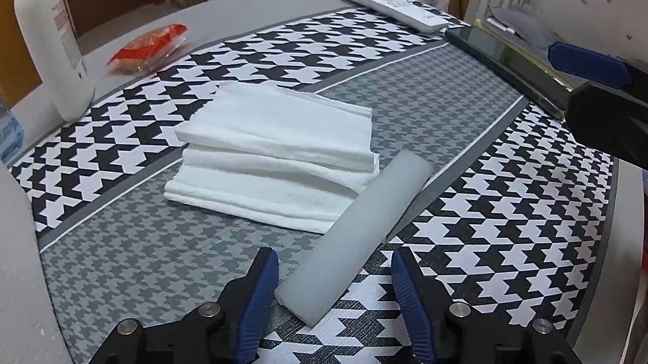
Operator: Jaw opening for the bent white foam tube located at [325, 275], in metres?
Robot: Just about 0.022 metres.
